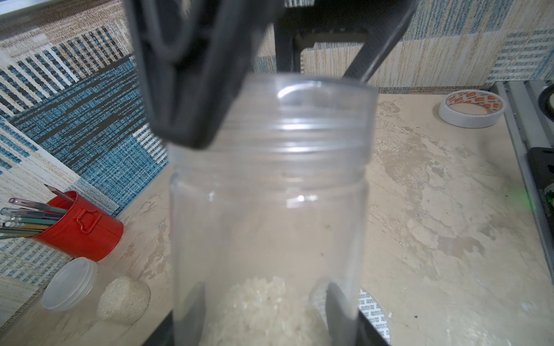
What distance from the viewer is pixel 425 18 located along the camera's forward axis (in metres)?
0.420

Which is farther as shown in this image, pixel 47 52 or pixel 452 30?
pixel 452 30

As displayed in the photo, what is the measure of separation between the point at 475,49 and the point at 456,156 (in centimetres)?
26.1

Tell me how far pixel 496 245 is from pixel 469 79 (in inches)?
15.47

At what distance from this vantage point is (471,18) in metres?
0.389

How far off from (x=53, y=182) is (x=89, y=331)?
0.291 meters

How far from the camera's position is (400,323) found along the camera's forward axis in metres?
0.223

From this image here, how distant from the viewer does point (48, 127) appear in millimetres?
387

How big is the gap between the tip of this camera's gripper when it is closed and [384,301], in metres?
0.227

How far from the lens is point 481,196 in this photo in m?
0.284

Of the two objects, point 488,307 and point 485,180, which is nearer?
point 488,307

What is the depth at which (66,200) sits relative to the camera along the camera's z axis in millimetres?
387

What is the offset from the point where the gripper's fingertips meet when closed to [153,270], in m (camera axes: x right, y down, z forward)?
(-0.203, 0.121, 0.250)

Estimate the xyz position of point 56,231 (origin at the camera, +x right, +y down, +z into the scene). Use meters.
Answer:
(-0.375, 0.105, 0.342)

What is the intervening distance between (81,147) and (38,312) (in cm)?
30.3

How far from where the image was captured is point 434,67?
0.465 metres

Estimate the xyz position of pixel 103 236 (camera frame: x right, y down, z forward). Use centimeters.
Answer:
(-33.4, 13.2, 39.5)

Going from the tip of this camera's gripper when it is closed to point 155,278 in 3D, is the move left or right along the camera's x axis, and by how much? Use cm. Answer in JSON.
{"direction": "left", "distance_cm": 19.2}

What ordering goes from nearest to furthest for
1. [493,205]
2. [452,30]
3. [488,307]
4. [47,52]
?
[488,307] < [493,205] < [47,52] < [452,30]

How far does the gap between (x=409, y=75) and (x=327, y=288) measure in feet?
2.001

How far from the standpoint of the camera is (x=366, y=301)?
23.9 cm

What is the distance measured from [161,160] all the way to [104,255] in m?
0.265

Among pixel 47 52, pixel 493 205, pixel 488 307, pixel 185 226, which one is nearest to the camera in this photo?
pixel 185 226

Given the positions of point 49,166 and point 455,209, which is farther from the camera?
point 49,166

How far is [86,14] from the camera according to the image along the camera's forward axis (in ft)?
1.311

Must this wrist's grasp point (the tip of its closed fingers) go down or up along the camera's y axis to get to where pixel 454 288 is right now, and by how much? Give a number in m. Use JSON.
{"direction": "down", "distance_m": 0.083}

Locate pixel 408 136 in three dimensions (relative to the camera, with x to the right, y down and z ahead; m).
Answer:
(0.279, -0.058, 0.386)
